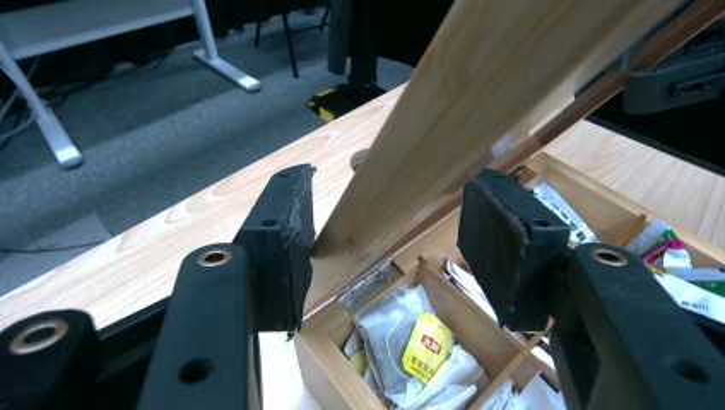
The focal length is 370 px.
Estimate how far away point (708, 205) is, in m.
0.358
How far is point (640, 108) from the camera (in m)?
0.198
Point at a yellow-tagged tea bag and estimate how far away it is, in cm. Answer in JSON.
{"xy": [424, 347], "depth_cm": 19.5}
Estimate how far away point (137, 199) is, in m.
1.218
